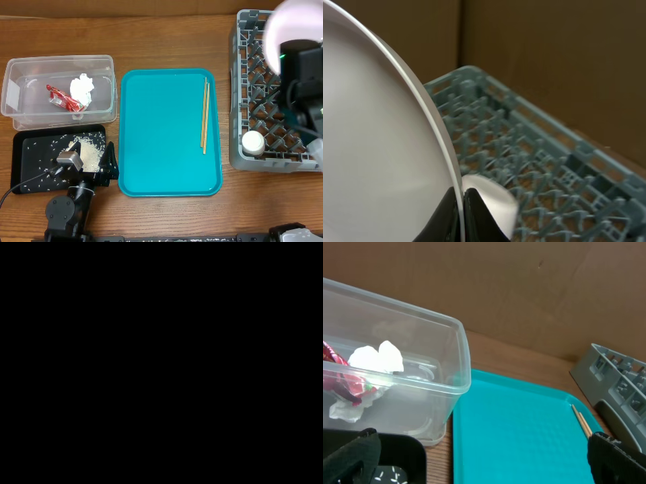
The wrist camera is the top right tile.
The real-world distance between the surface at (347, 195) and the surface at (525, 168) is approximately 41 centimeters.
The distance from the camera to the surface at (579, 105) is 58 centimeters.
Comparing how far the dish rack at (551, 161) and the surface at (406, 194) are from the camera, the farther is the dish rack at (551, 161).
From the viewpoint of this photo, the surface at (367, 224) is 11 centimeters away.
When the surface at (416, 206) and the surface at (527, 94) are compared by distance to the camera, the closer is the surface at (416, 206).
